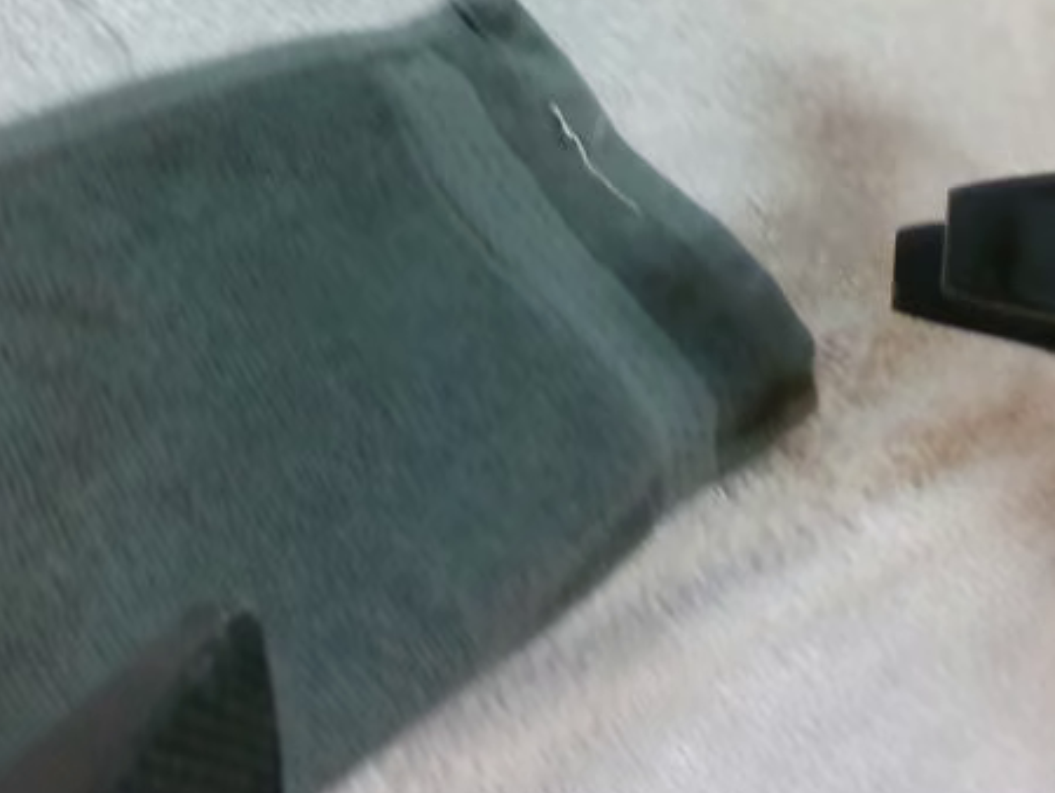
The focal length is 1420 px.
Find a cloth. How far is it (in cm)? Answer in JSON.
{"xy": [331, 336], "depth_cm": 30.6}
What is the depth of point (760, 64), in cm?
46.0
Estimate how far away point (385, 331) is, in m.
0.32
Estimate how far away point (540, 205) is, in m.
0.37
